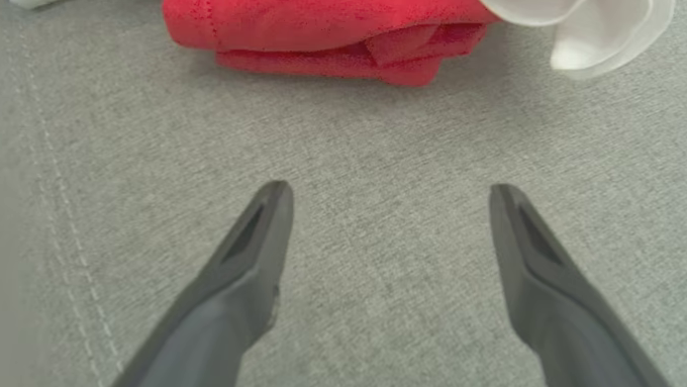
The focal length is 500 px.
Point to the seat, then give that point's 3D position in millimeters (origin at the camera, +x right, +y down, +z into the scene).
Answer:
[384, 127], at (15, -23, 173)

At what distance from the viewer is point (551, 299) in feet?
0.258

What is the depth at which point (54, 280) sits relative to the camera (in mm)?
173

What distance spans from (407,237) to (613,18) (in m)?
0.093

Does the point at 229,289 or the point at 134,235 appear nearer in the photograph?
the point at 229,289

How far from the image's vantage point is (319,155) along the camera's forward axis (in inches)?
6.61

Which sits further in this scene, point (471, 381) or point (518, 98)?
point (518, 98)

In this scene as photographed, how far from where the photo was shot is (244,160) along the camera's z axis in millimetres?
169

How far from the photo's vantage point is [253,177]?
0.543ft

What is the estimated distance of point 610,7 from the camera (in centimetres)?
14.2

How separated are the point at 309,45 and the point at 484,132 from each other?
69 millimetres

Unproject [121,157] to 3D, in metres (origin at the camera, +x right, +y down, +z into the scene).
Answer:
(-0.078, -0.013, 0.177)

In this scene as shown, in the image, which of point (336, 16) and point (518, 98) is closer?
point (336, 16)

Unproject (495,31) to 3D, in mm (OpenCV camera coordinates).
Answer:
(64, -68, 200)

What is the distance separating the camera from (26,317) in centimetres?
17.2

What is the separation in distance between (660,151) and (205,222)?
0.570 feet

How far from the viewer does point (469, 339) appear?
0.460ft

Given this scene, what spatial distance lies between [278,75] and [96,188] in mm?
75
